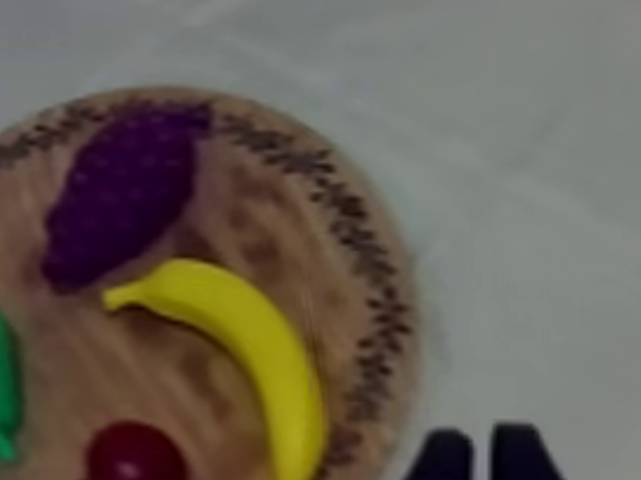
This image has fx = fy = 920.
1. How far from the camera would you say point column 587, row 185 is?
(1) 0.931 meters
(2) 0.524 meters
2
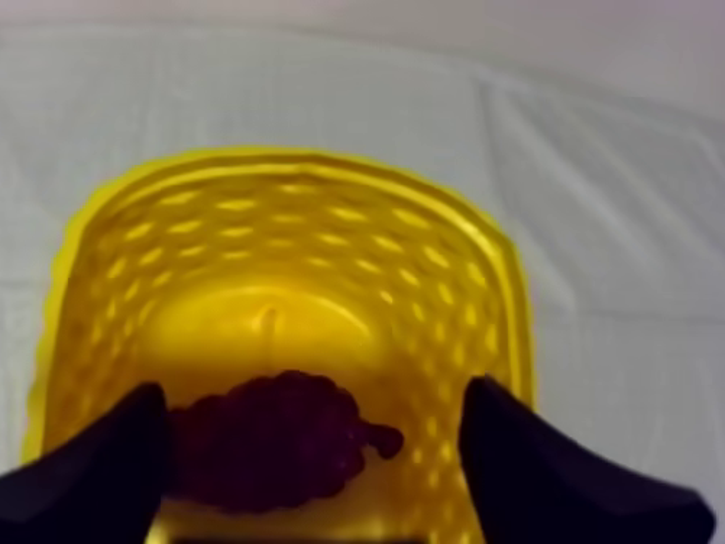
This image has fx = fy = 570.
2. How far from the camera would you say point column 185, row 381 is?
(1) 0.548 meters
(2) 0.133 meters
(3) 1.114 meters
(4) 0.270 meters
4
